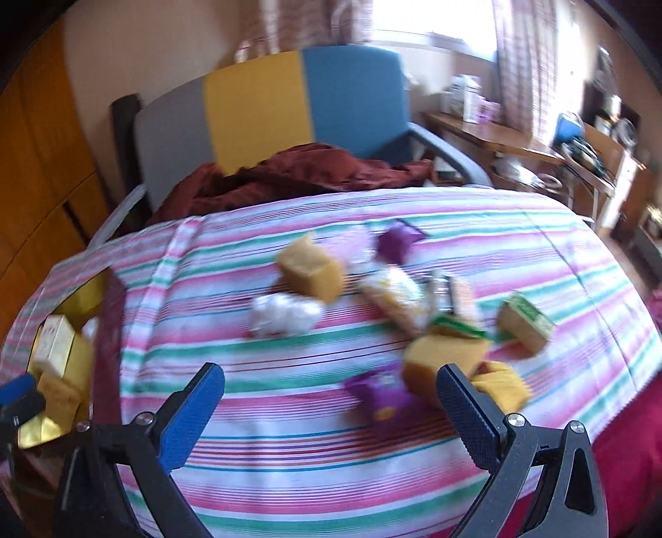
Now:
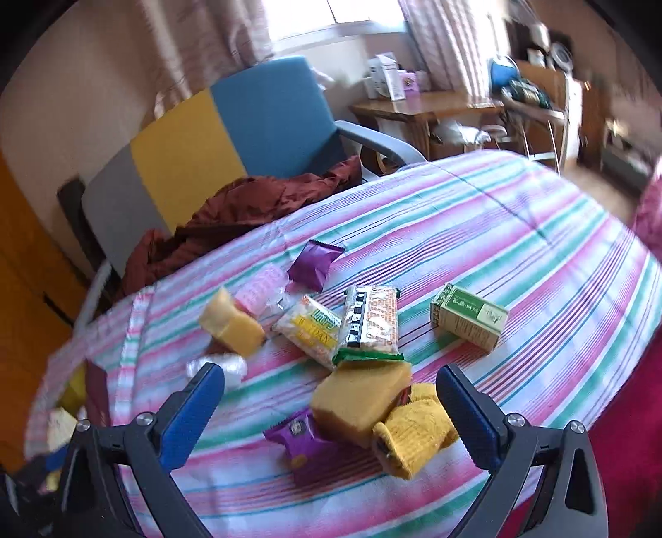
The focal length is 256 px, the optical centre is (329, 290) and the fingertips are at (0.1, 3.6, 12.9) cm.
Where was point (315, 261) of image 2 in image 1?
[403, 237]
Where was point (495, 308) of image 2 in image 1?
[547, 320]
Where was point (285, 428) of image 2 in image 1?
[369, 380]
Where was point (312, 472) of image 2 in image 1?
[393, 426]
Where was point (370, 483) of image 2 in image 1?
[436, 446]
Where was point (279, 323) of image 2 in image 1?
[363, 282]
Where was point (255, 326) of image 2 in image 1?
[339, 278]
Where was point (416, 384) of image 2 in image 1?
[490, 362]
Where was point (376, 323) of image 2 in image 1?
[464, 303]
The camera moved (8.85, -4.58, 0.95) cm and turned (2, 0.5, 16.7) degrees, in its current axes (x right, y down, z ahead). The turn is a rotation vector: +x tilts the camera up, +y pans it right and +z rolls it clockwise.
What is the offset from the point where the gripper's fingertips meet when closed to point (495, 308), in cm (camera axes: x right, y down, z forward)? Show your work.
Same point in image 1: (547, 320)
Lens distortion: too large to triangulate
Depth ~ 19.1 cm
Right of the camera ~ 14.7 cm
Down from the camera ~ 1.6 cm
Offset = (right, down, depth) - fingertips = (14.7, 1.6, 19.1) - (0.1, 3.6, 12.9) = (14.6, -2.0, 6.2) cm
Between the fingers? no
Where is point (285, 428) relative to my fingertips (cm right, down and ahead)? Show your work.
Same point in image 1: (369, 380)
Lens distortion: too large to triangulate
Depth ~ 18.1 cm
Right of the camera ~ -3.5 cm
Down from the camera ~ 11.1 cm
Offset = (right, down, depth) - fingertips = (-3.5, 11.1, 18.1) - (0.1, 3.6, 12.9) = (-3.6, 7.5, 5.2) cm
Between the fingers? no
